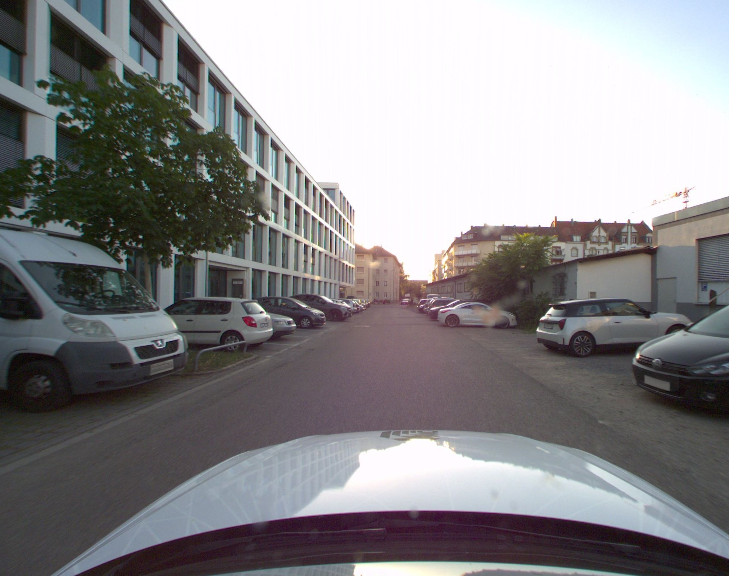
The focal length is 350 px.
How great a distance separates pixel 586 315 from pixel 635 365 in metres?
4.01

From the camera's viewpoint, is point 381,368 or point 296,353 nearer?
point 381,368

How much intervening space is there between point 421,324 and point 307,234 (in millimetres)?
22415

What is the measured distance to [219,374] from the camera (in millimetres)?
7210

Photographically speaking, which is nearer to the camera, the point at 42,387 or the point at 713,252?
the point at 42,387

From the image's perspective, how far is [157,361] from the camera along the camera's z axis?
611 centimetres

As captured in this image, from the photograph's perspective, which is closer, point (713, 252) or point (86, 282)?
point (86, 282)

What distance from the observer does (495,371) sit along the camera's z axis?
265 inches

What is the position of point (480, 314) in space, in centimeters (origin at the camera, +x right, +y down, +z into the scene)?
(619, 138, 1795)

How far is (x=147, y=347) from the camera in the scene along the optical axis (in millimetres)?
5881

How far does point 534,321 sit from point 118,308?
17.1 metres

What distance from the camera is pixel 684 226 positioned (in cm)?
1309

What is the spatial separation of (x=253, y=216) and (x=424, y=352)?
552 centimetres

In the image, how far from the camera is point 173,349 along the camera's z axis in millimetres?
6385

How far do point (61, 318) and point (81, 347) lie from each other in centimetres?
47

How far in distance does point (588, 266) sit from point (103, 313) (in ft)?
54.9

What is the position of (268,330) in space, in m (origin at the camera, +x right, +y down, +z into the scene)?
(-2.74, 1.25, 10.74)

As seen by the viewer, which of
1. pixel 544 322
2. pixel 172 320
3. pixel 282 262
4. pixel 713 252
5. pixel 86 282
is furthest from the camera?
pixel 282 262

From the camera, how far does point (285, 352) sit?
10118mm

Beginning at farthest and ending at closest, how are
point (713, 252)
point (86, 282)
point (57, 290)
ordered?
point (713, 252), point (86, 282), point (57, 290)

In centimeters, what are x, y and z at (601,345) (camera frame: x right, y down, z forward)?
(604, 143, 828)

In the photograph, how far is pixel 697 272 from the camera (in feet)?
41.0

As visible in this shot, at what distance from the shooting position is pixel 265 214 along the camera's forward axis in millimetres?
9271
